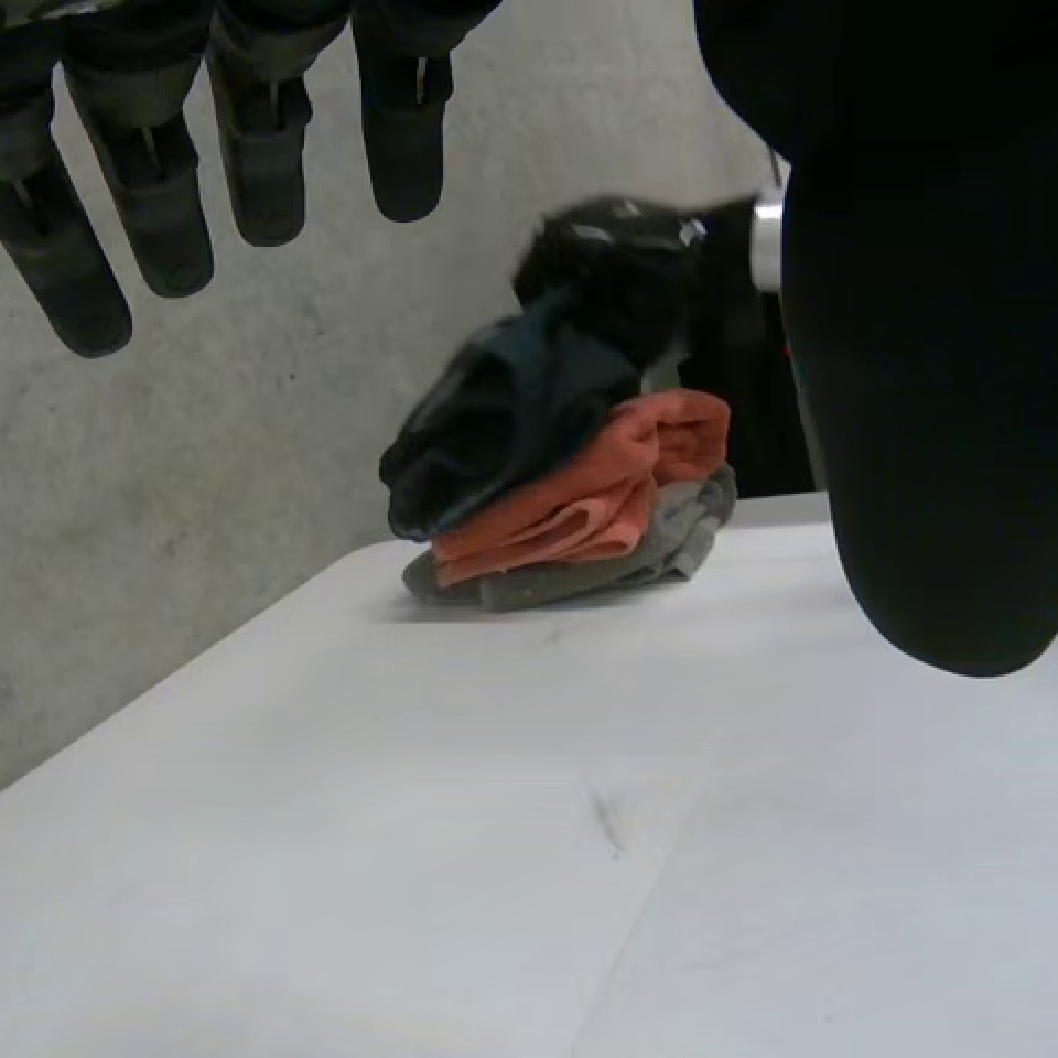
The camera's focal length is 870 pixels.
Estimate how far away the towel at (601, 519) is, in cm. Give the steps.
True span ~ 7.4 cm
Edge pixels: (563, 467), (627, 554)
Span in the image = sqrt((627 - 563)**2 + (554 - 467)**2) = 108 px
Distance = focal length * true span / span in the image = 870 * 7.4 / 108 = 59.6 cm
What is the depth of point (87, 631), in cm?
75.1
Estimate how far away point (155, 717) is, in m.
0.716
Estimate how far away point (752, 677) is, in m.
0.479
